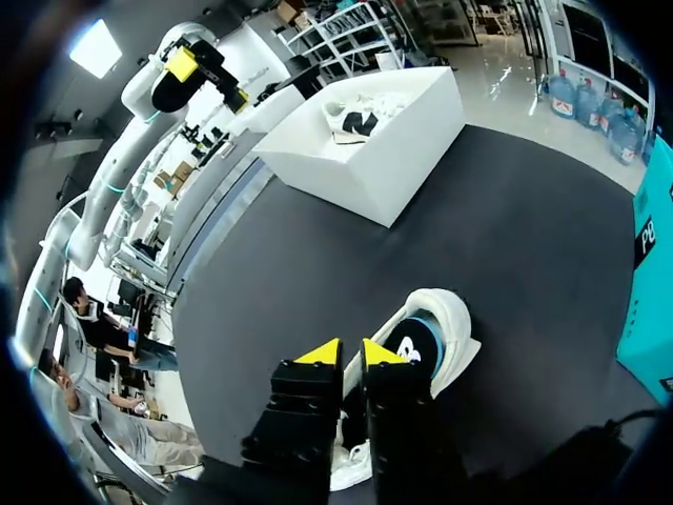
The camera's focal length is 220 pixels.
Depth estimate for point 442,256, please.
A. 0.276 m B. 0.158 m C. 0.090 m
A
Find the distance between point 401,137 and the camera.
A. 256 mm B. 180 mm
A
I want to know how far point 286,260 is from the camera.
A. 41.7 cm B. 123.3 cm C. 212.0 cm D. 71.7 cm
A
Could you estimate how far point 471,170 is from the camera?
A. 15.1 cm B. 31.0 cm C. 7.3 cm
B
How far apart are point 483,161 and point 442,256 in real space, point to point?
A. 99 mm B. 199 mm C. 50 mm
B
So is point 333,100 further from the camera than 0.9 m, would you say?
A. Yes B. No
B
